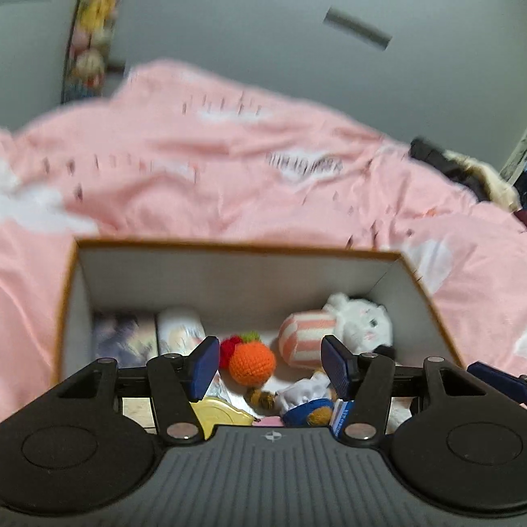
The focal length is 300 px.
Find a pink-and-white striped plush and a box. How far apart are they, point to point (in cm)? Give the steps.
Pink-and-white striped plush: at (303, 330), depth ~ 25.9 cm
Box: at (240, 288), depth ~ 26.1 cm
Gap in the image plane ~ 6.6 cm
Depth gap = 26.1 - 25.9 = 0.2 cm
Straight-line distance = sqrt(gap in the image plane**2 + depth gap**2) = sqrt(6.6**2 + 0.2**2) = 6.6 cm
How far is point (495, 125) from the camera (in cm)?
158.9
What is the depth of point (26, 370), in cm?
13.7
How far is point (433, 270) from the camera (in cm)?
38.3
